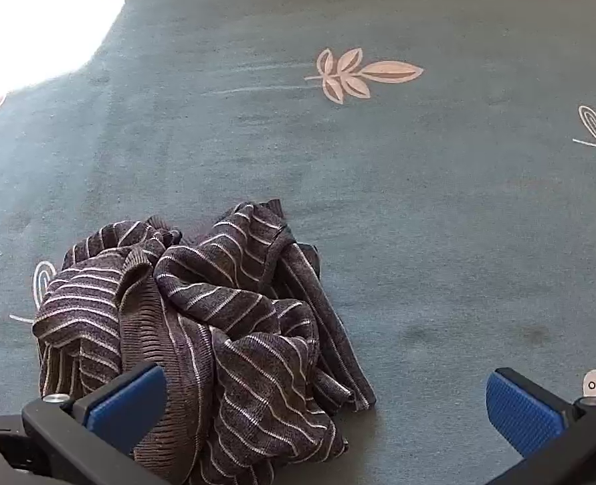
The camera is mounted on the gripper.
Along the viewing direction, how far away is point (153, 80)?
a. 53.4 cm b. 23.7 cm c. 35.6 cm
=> a
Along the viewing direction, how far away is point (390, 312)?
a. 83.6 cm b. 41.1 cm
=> b
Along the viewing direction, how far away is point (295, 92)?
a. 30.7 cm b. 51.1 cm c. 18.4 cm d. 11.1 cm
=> b
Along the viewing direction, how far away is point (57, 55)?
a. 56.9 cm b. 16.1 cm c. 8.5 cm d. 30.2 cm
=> a
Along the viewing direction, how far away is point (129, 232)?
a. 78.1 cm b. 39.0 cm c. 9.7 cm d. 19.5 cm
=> b
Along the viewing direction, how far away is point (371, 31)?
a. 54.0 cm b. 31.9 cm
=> a
